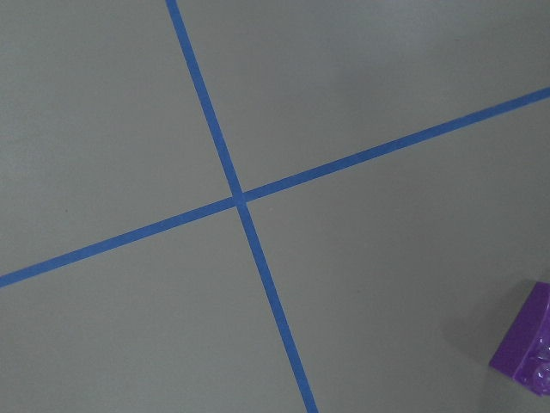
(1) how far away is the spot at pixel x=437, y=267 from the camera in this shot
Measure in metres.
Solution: Depth: 0.385 metres.
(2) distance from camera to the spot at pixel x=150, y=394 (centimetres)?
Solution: I'd say 37.2 centimetres.
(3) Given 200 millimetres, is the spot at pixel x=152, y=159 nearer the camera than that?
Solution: no
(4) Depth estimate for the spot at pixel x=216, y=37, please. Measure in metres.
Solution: Maybe 0.394 metres.
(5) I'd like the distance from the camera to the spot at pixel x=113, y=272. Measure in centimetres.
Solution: 37.8 centimetres.
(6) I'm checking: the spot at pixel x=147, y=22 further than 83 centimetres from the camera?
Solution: no
